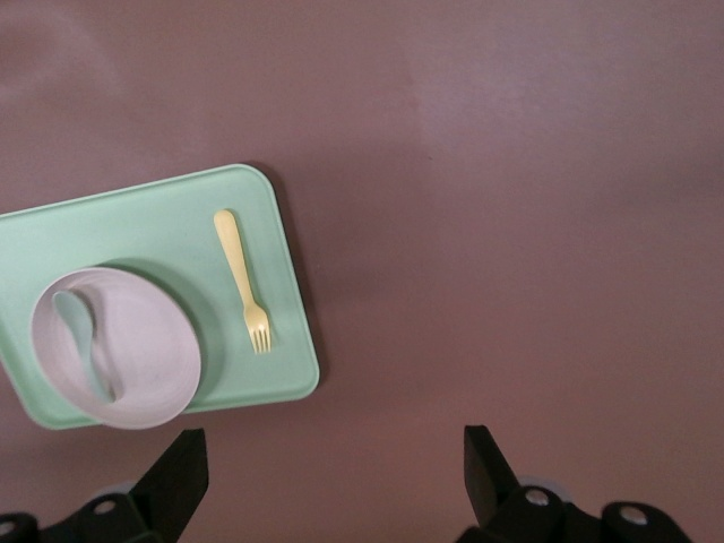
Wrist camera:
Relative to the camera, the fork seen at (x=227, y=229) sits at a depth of 0.450 meters.
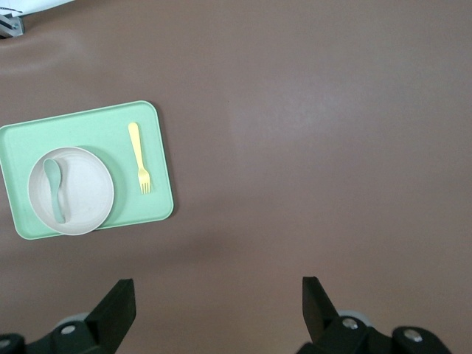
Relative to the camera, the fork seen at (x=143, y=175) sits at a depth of 0.633 meters.
